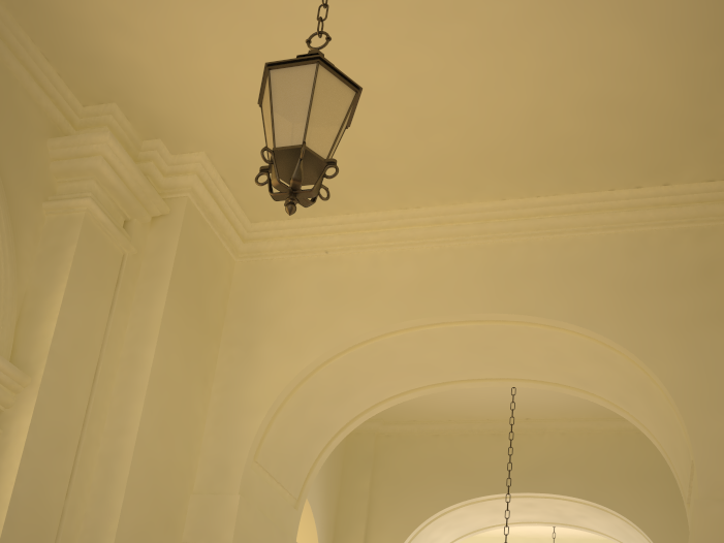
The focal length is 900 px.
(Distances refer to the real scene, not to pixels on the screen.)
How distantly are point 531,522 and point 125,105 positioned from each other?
800cm

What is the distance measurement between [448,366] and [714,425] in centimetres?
263

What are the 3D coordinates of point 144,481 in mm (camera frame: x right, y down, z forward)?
(-1670, 1588, 6746)

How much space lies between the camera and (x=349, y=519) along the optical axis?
11.6 metres

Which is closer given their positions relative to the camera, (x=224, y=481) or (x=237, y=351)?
(x=224, y=481)

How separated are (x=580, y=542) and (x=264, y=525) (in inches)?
385

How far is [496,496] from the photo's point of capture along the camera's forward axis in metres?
11.4

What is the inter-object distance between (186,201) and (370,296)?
1.75m

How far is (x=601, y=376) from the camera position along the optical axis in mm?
7820

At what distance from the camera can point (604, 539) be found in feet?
51.5

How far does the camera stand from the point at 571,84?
6761 millimetres

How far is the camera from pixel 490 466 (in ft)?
38.0

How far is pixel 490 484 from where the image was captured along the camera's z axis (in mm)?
11437

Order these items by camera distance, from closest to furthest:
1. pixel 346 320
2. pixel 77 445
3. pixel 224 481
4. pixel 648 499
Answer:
pixel 77 445, pixel 224 481, pixel 346 320, pixel 648 499

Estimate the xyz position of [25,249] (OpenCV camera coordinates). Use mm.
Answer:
(-2483, -155, 6814)

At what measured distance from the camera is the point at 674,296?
23.6 feet

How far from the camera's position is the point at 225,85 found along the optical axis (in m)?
7.14

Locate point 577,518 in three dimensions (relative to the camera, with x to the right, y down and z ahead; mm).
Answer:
(2895, 3268, 11730)

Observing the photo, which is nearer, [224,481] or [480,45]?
[480,45]

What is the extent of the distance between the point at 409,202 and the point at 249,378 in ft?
6.77

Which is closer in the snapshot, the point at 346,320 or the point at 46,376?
the point at 46,376

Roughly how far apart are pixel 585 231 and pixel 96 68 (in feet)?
13.3

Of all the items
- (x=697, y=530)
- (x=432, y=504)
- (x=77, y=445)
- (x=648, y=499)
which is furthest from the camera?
(x=432, y=504)
